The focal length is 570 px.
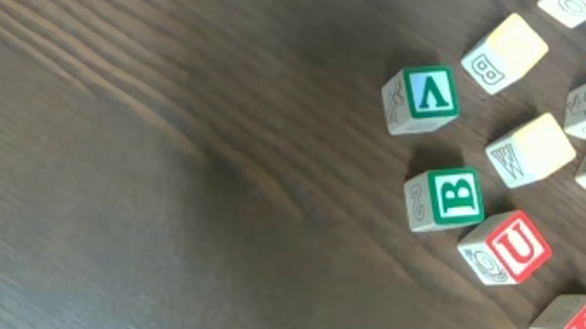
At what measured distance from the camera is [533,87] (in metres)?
0.377

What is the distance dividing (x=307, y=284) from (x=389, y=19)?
17.4 cm

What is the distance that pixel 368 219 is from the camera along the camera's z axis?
13.01 inches

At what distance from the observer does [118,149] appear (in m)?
0.305

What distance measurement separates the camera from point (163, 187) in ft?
1.005

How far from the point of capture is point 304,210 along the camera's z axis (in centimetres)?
32.3

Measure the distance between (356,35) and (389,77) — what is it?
3.3 cm

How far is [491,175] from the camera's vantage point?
0.356 metres

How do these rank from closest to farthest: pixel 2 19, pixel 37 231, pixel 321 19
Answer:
pixel 37 231 < pixel 2 19 < pixel 321 19

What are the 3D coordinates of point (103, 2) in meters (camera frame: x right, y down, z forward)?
(-0.110, -0.094, 0.323)

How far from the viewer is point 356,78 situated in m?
0.349

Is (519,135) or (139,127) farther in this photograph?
(519,135)

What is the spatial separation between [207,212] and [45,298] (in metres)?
0.096

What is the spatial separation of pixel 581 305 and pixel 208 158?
0.729 ft

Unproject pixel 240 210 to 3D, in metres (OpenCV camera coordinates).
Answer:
(-0.030, 0.026, 0.314)

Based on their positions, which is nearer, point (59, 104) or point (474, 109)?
point (59, 104)

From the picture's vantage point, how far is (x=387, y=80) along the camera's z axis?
35.4cm

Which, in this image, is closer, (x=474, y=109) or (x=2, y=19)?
(x=2, y=19)

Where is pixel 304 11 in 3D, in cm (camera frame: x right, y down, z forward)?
(0.6, -9.3, 35.2)

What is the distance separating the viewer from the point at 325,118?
0.338m

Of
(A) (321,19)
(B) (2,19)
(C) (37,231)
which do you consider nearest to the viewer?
(C) (37,231)

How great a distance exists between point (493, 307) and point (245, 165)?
168 mm

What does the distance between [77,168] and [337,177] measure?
146mm
